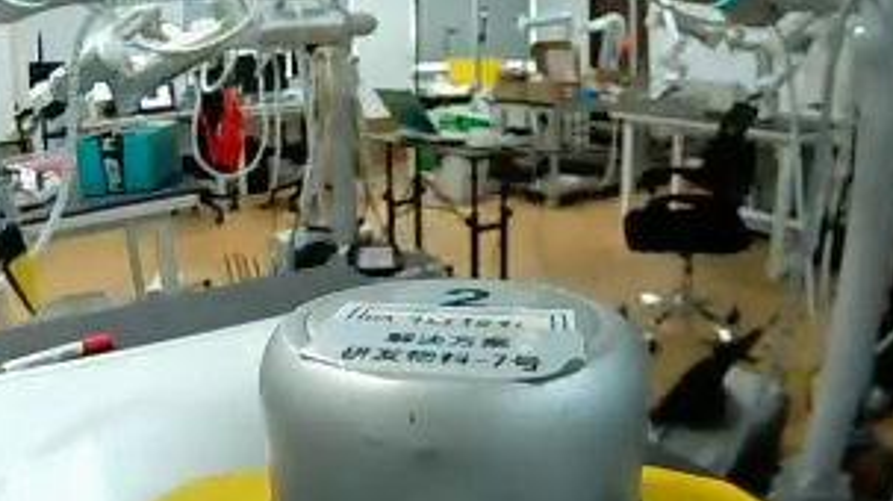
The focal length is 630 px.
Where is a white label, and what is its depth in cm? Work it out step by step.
Position in the image: (449, 343)
Edges: (310, 341), (582, 341)
Span in pixels = 582 - 310 = 272 px
Actual span ≈ 3.3 cm
Depth = focal length · actual span / span in pixels = 630 · 3.3 / 272 = 7.6 cm
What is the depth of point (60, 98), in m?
1.416
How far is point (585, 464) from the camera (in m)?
0.066
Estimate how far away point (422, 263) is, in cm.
234.3
